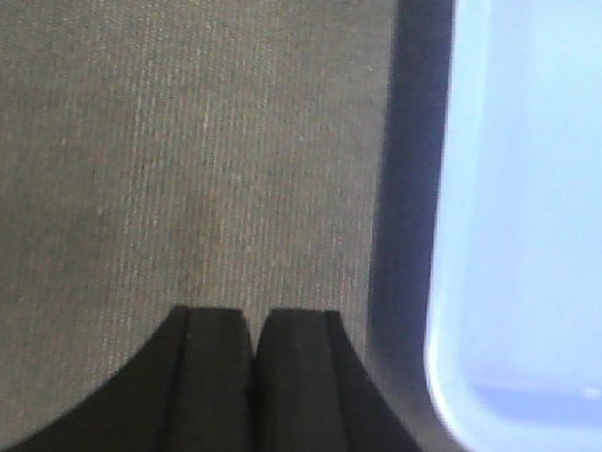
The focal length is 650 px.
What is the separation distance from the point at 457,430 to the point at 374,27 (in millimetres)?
155

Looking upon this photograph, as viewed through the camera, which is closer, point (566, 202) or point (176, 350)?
point (176, 350)

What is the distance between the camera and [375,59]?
26.4cm

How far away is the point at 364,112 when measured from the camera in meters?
0.261

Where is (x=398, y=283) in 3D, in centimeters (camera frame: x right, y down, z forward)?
(3.7, 2.2, 25.9)

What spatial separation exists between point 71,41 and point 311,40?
91 millimetres

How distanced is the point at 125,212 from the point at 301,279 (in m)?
0.071

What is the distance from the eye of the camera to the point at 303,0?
0.842 feet

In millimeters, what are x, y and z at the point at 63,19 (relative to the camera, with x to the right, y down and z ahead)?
(-89, -78, 239)

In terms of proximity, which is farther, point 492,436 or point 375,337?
point 375,337

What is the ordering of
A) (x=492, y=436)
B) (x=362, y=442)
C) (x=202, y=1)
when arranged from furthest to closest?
1. (x=202, y=1)
2. (x=492, y=436)
3. (x=362, y=442)

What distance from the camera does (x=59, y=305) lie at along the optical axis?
0.225 metres

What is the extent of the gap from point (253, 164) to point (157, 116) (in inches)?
1.61

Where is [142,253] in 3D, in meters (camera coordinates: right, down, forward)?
(-0.058, 0.010, 0.239)

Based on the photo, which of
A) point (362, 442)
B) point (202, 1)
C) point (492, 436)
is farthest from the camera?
point (202, 1)

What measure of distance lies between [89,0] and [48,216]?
0.277 ft

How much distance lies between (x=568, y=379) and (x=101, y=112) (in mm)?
205

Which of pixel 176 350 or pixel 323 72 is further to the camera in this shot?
pixel 323 72

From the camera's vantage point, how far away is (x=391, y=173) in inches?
10.24

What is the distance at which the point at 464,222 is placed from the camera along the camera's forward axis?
0.228 meters

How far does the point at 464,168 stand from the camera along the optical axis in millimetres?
230

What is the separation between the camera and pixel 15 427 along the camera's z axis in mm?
221

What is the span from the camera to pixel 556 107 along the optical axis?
0.909ft
